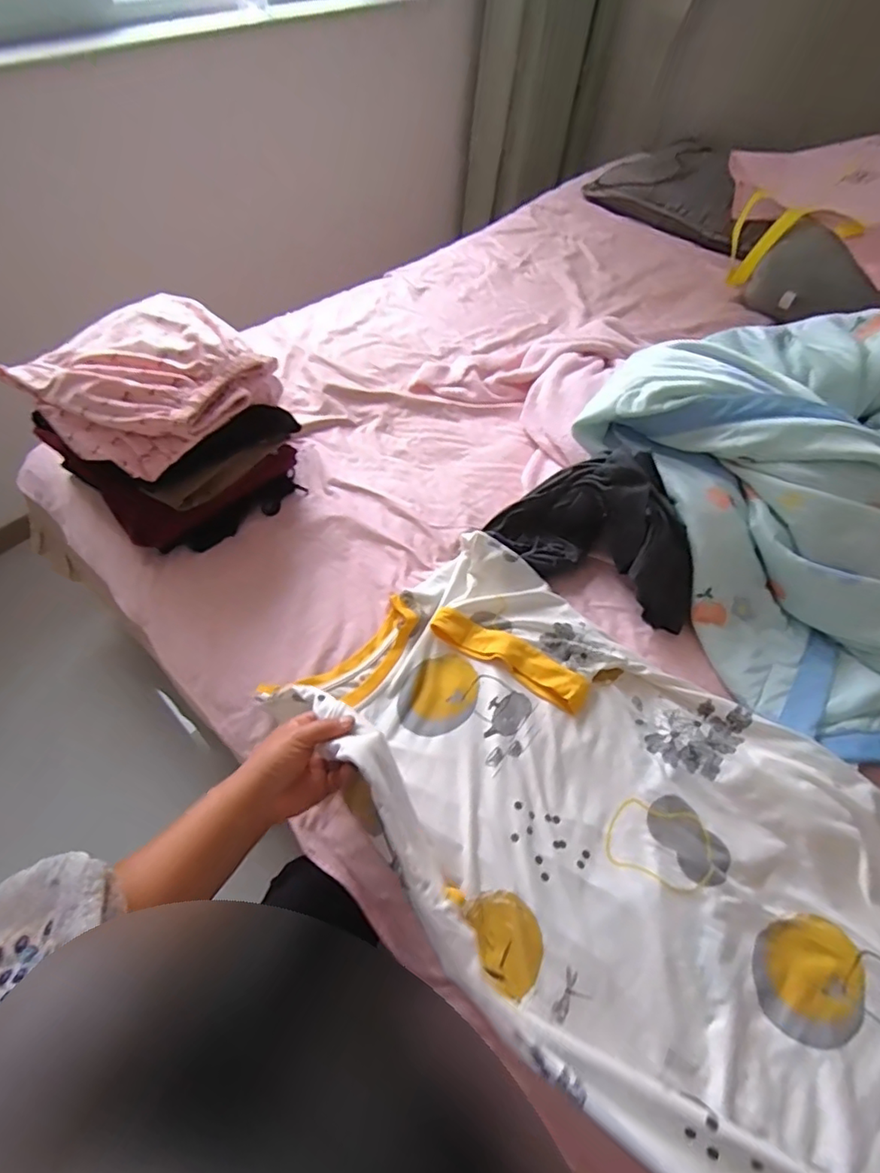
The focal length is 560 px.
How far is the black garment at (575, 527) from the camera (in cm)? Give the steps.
Edge pixels: (482, 530), (686, 530)
True span ≈ 25.7 cm
Span in the image = 686 - 482 = 204 px
Distance from the camera = focal length × true span / span in the image = 560 × 25.7 / 204 = 70.5 cm
